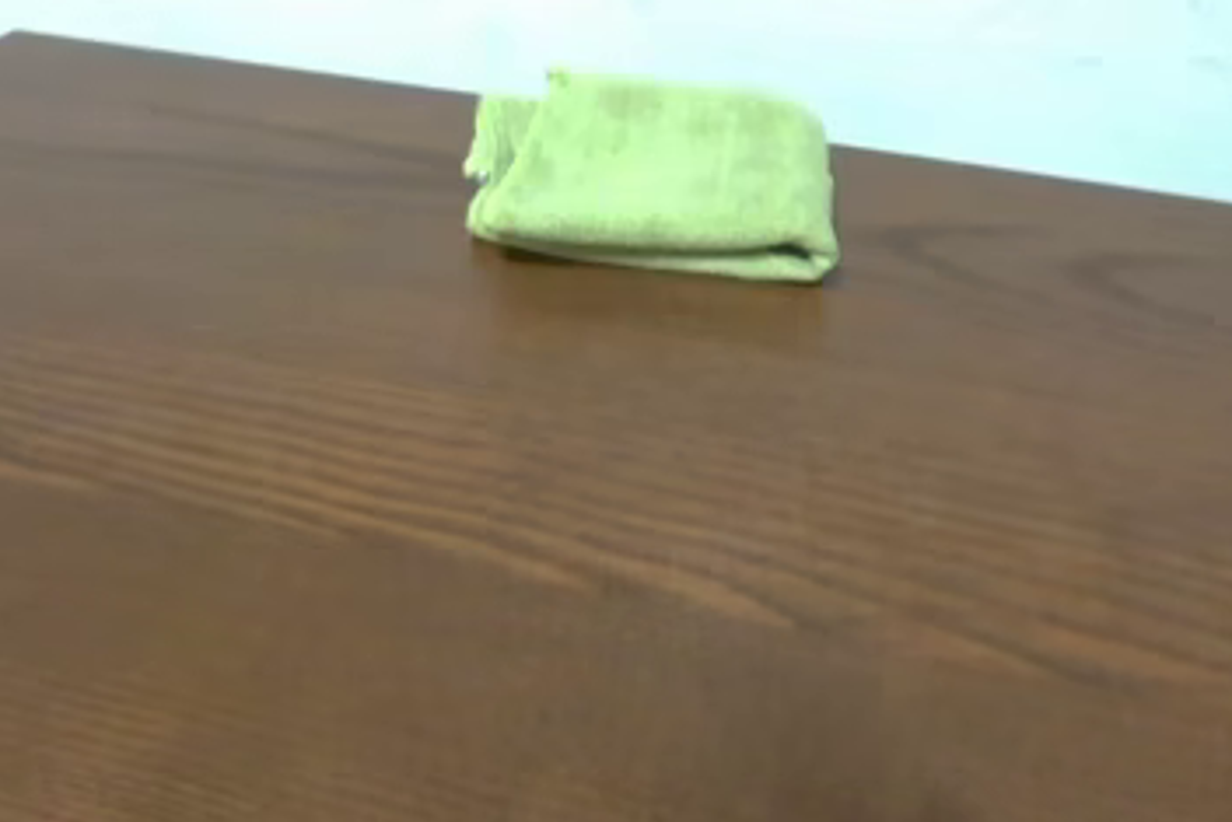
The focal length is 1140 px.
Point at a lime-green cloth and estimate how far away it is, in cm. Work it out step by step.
Pixel: (645, 173)
Edge pixels: (471, 153), (829, 193)
Span in pixels = √((829 − 471)² + (193 − 153)²) = 360 px
Real span ≈ 15.7 cm
Depth = focal length × real span ÷ span in pixels = 1140 × 15.7 ÷ 360 = 49.7 cm
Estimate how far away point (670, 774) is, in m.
0.283
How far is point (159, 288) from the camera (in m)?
0.444
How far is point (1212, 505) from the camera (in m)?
0.380
